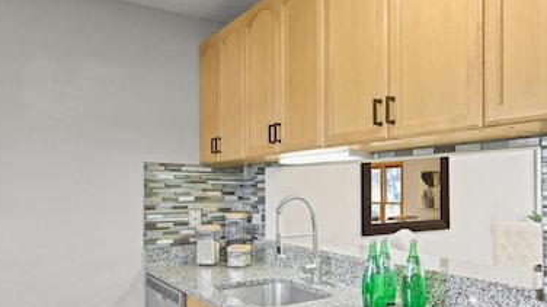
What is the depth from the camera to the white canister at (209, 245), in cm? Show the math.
Opposite edges: (208, 224), (207, 265)
Real span across the line of sight: about 25.2 cm
Span in the image = sqrt((208 - 207)^2 + (265 - 224)^2) = 41 px
Focal length: about 470 px
Distance = focal length * real span / span in the image = 470 * 25.2 / 41 = 288.9 cm
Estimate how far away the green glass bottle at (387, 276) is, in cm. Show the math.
Opposite edges: (384, 238), (393, 305)
Real span across the line of sight: about 25.7 cm
Span in the image = sqrt((393 - 384)^2 + (305 - 238)^2) = 68 px
Distance = focal length * real span / span in the image = 470 * 25.7 / 68 = 177.6 cm
